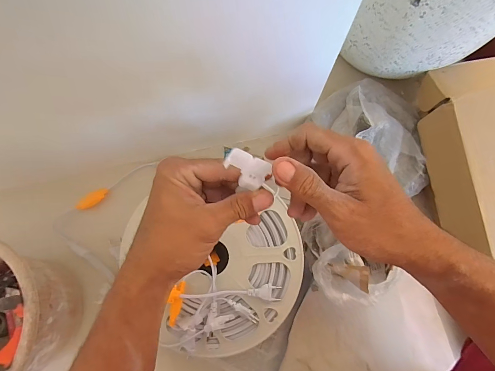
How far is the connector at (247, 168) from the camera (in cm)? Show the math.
Edges: (224, 166), (271, 166)
Physical size ≈ 4.1 cm
Size in pixels = 271 − 224 = 47 px
Focal length ≈ 290 px
Distance from the camera = focal length × physical size / size in pixels = 290 × 4.1 / 47 = 25.3 cm
